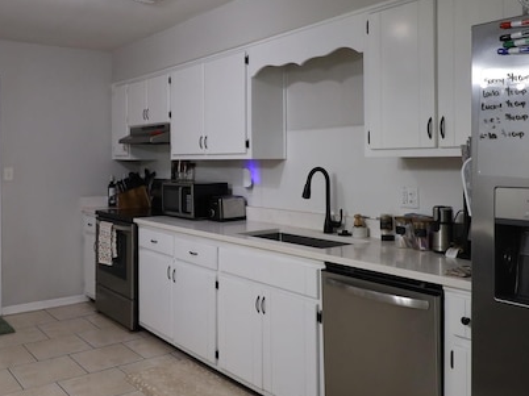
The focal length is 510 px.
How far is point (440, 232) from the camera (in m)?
2.432
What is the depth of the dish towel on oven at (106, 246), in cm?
435.9
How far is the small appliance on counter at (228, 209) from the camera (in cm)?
383.4
